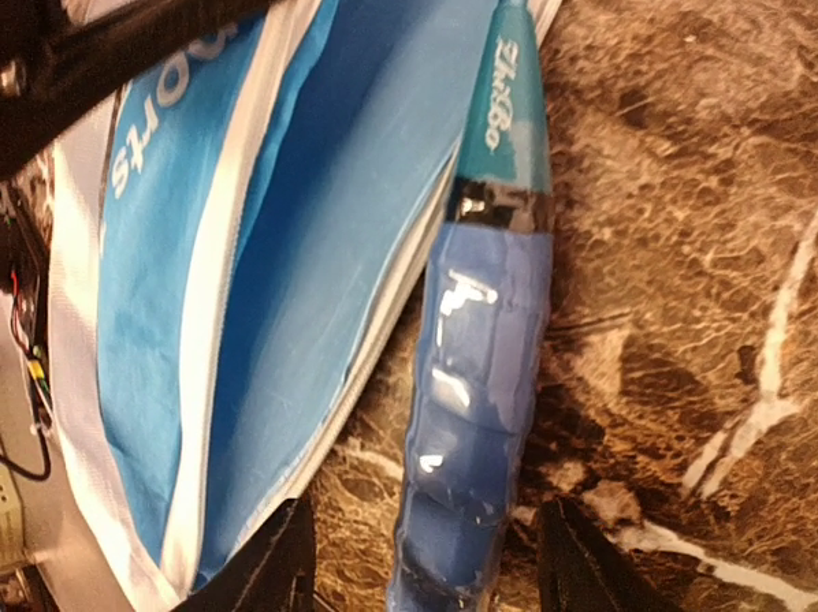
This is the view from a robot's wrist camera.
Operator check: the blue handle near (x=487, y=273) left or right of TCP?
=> right
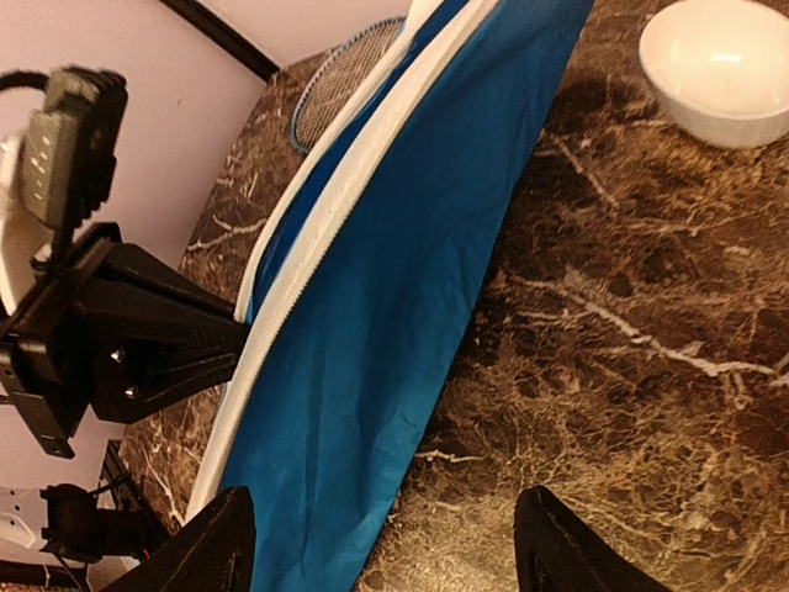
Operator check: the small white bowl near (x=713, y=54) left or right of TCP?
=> right
